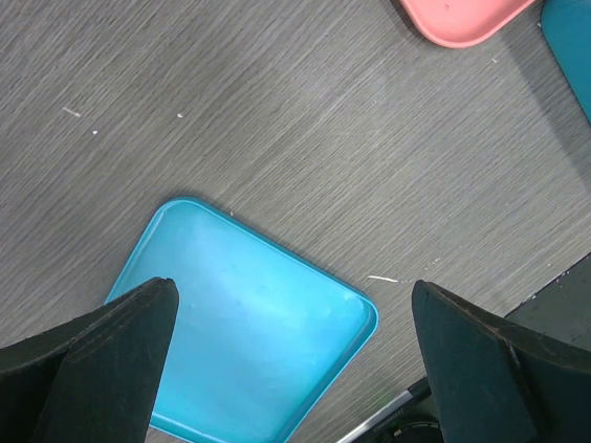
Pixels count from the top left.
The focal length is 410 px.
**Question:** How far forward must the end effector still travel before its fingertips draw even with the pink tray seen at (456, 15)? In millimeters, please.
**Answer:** 186 millimeters.

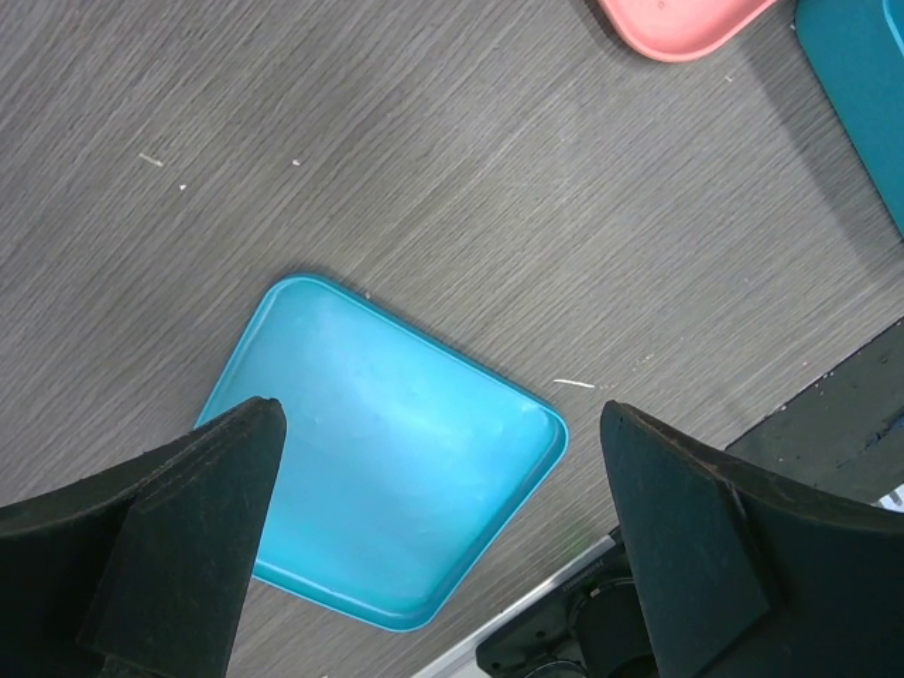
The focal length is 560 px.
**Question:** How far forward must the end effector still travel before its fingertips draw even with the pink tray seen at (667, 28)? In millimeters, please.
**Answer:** 184 millimeters.

